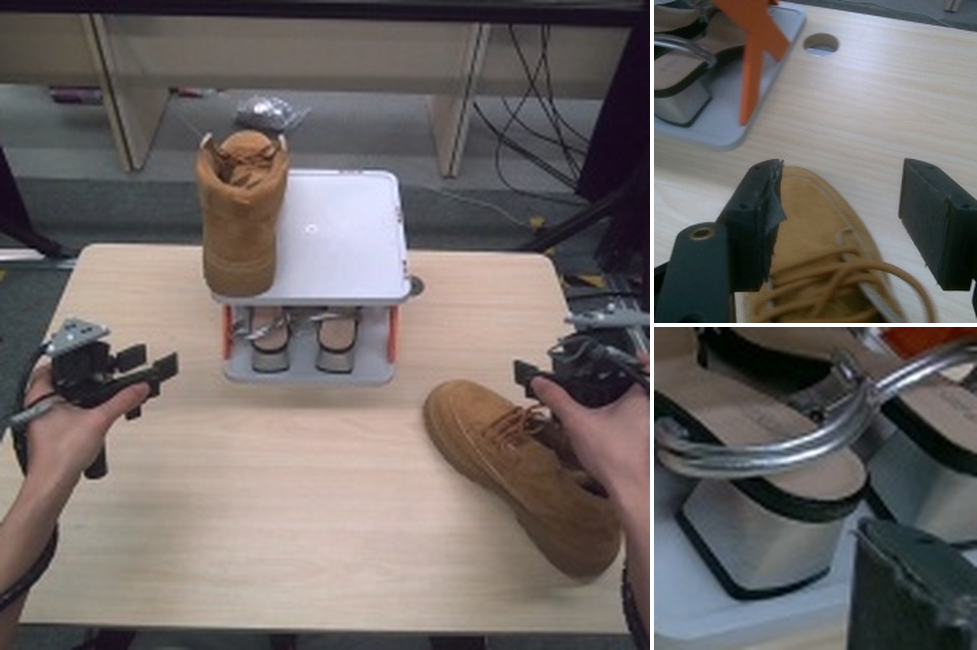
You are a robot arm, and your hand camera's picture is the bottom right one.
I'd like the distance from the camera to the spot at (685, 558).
around 11.0 in
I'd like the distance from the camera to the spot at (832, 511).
around 10.1 in
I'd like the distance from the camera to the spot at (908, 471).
around 12.8 in
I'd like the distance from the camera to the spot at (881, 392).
around 11.5 in
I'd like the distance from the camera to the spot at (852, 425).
around 9.4 in
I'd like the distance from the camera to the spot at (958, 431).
around 12.3 in
